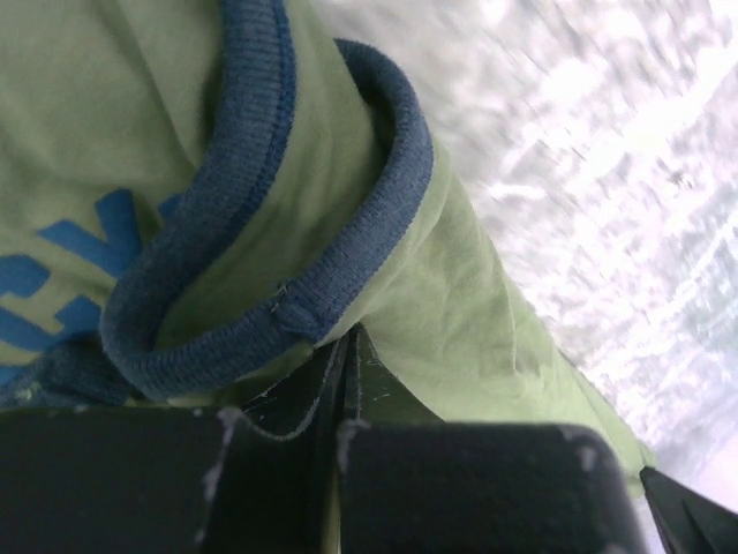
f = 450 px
Input: How far back is the spot at pixel (590, 81) relative to the spot at pixel (389, 111), as seen by the camera in mm? Answer in a sentence.
Output: From the camera, the spot at pixel (590, 81) is more distant than the spot at pixel (389, 111) by 41 millimetres.
Input: From this vantage point, how far off is the spot at pixel (701, 508) in mm? Answer in a sentence.
Output: The range from the camera to the spot at pixel (701, 508) is 378 millimetres.
Input: When you look at this picture and think about how far things are from the camera, which would you say is nearer, the spot at pixel (691, 371) or the spot at pixel (534, 257)? Answer in a sentence.
Output: Looking at the spot at pixel (691, 371) and the spot at pixel (534, 257), what sits nearer the lens is the spot at pixel (534, 257).
Input: What distance is the spot at pixel (502, 489) from the camera at in mm? Answer in a sentence.
Output: The depth of the spot at pixel (502, 489) is 31 millimetres.
Input: Quick one: depth of the spot at pixel (569, 321) in mm? Answer in a sentence.
Output: Measured from the camera, the spot at pixel (569, 321) is 230 millimetres away.
